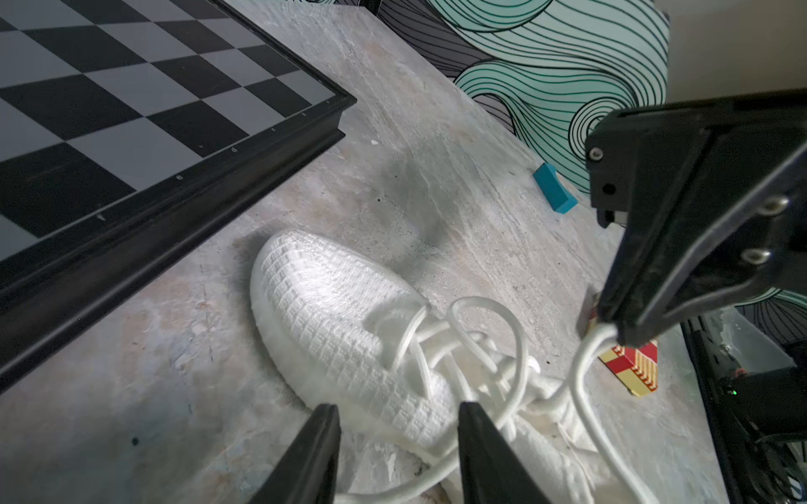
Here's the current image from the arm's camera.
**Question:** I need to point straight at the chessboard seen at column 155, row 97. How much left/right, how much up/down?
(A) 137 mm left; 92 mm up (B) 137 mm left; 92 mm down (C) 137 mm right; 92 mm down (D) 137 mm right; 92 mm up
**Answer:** (A)

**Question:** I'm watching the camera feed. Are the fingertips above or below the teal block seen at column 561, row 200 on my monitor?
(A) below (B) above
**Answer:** (A)

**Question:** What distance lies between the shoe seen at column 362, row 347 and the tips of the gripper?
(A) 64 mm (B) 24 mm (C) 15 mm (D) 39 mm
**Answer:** (D)

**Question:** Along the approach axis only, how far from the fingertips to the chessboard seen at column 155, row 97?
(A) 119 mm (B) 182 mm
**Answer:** (A)

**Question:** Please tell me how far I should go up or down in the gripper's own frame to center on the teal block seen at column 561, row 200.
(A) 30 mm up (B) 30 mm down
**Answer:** (B)

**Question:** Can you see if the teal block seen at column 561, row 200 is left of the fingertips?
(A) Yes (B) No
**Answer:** (B)

